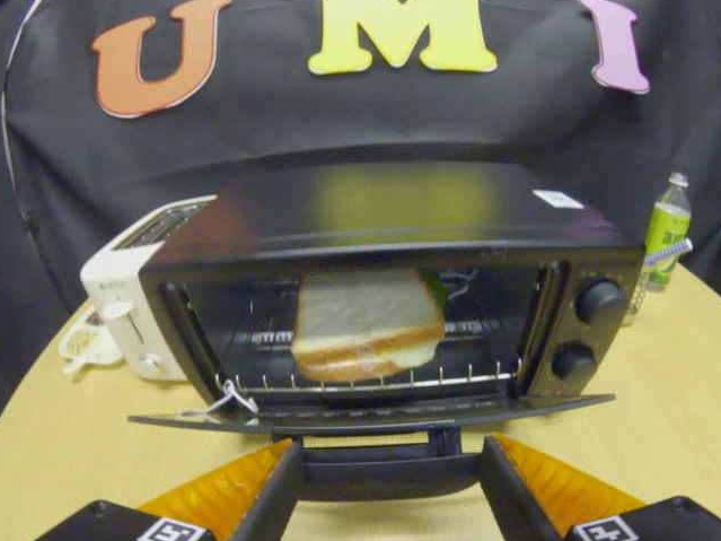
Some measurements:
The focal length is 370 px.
Question: Guess how far the green bottle at <668, 229> is from the lens. I need it in centimeters. Digits only.
Answer: 37.4

Question: 20 cm: is the white slot toaster at <129, 294> farther than that from the camera? Return a boolean.
Answer: true

Question: Camera-to-knobs at <599, 302> range (centimeters)? Digits only.
Answer: 19.0

Question: The cup at <87, 342> nearer to the lens than the point at <242, 68>? Return a boolean.
Answer: true

